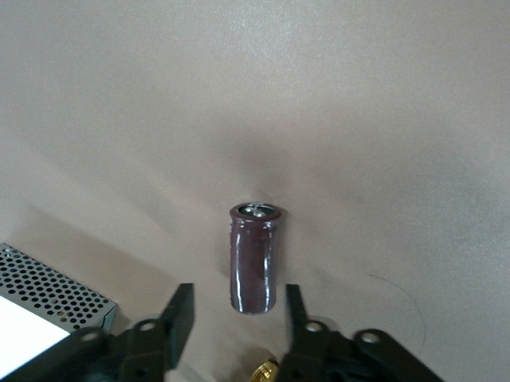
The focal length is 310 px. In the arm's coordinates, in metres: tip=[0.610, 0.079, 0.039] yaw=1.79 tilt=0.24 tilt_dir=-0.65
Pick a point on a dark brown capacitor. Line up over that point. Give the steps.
Dark brown capacitor: at (254, 258)
Going straight down, the gripper lands at: (243, 297)
Gap right in the image ~ 0.007 m
Gap up in the image ~ 0.025 m
Image right, in the arm's axes = (cos(yaw), sin(yaw)) = (cos(1.79), sin(1.79)) = (-0.217, 0.976)
Image up, in the arm's axes = (-sin(yaw), cos(yaw)) = (-0.976, -0.217)
Move = gap right * image right + gap up * image up = 0.007 * (-0.217, 0.976) + 0.025 * (-0.976, -0.217) = (-0.026, 0.001) m
Target = tip + move = (0.610, 0.079) + (-0.026, 0.001) = (0.584, 0.080) m
Length of the move = sqrt((-0.026)**2 + 0.001**2) = 0.026 m
Lined up to begin with (within 0.02 m)? 0.026 >= 0.02, so no
